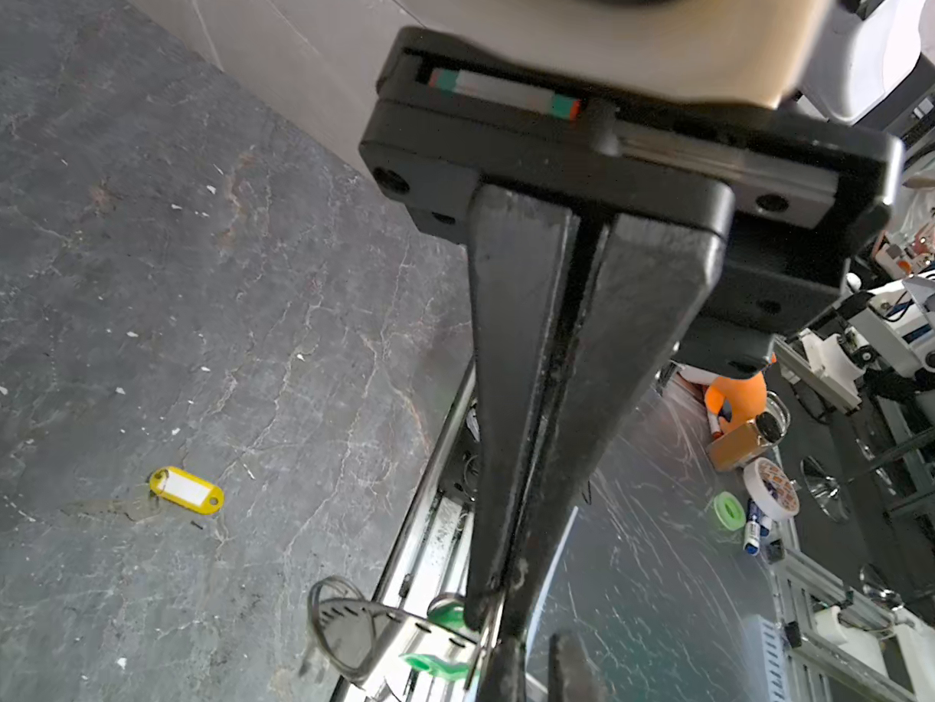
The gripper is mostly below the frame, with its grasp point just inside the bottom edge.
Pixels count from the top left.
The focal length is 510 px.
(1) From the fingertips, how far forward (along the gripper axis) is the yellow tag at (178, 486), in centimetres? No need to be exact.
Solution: 24 cm ahead.
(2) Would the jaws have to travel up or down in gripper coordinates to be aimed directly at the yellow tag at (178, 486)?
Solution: Move the gripper down.
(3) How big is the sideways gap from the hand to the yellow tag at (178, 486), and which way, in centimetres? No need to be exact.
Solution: Approximately 26 cm left.
